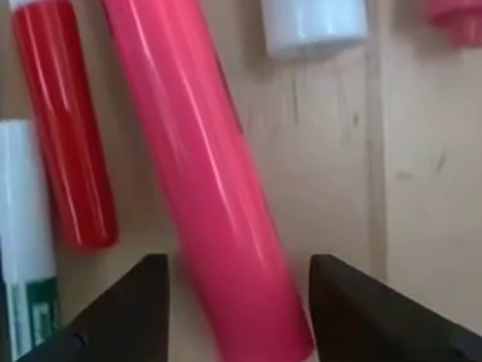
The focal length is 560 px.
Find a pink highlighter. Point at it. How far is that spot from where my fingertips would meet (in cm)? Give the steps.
Where the fingertips would meet: pixel (240, 272), depth ≈ 10.9 cm
Pink highlighter: pixel (236, 260), depth ≈ 9.9 cm
Ahead = object depth − fingertip depth = 9.9 − 10.9 = -1.0 cm
Right of the fingertips ≈ -0.2 cm
Down from the fingertips ≈ -0.4 cm
Distance = √(ahead² + right² + down²) = √((-1.0)² + (-0.2)² + (-0.4)²) = 1.1 cm
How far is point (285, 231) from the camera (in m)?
0.113
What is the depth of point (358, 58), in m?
0.112
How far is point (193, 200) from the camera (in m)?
0.098
